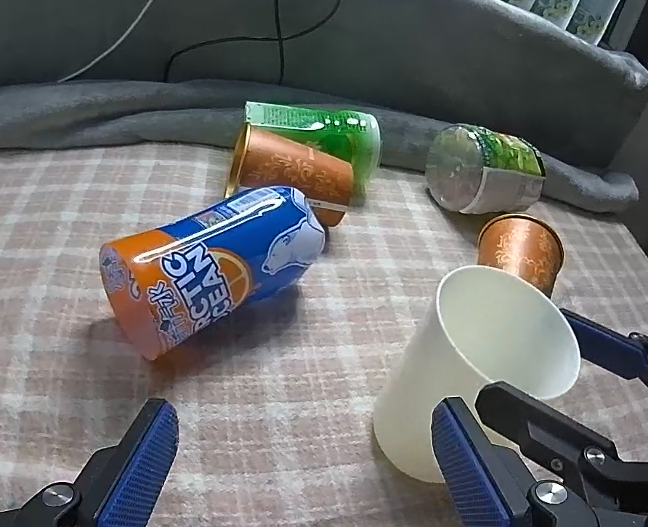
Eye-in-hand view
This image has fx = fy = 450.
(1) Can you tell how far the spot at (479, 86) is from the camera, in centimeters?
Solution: roughly 44.1 centimeters
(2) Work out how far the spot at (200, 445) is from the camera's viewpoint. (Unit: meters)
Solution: roughly 0.197 meters
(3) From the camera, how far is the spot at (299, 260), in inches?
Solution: roughly 9.9 inches
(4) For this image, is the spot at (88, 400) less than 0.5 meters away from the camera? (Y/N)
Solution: Y
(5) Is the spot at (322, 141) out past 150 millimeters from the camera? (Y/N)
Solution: Y
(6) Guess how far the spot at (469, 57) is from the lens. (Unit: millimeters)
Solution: roughly 415 millimeters
